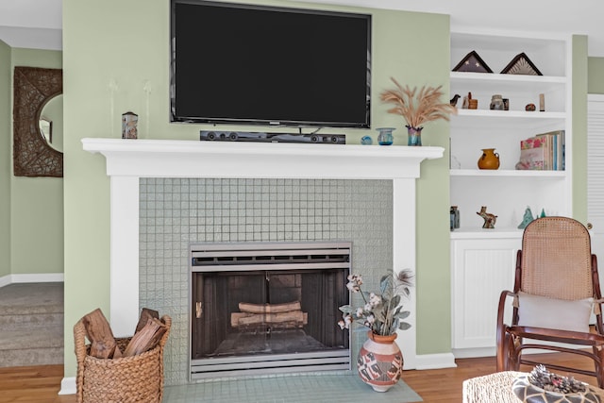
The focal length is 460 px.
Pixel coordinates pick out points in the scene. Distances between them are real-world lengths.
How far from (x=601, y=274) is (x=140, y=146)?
14.1 ft

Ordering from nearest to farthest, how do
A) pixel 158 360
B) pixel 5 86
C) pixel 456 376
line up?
1. pixel 158 360
2. pixel 456 376
3. pixel 5 86

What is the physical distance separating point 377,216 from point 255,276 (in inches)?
36.2

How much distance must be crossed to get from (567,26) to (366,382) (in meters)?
2.98

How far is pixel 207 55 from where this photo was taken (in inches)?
114

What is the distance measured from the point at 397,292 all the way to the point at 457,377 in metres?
0.67

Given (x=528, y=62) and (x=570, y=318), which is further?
(x=528, y=62)

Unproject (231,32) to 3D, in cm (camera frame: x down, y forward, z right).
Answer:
(-107, 294, -45)

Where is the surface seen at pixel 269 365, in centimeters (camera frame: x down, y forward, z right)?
(109, 306, -22)

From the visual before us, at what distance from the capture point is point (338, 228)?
3.12 metres

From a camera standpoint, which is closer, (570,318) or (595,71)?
(570,318)

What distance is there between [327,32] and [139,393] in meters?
2.46

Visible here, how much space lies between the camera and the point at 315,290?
124 inches

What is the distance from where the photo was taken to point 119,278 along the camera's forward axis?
2.81 metres

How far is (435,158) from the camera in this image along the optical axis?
123 inches

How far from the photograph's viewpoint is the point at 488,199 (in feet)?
12.6

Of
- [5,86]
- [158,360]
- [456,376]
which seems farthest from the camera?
[5,86]

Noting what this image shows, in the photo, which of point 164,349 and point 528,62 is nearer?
point 164,349

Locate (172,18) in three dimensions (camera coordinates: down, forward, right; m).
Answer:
(-1.14, 2.87, -0.81)

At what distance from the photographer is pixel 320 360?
311cm

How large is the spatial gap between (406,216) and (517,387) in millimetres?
1484

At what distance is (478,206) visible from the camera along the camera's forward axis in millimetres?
3830

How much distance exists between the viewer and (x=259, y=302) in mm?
3098
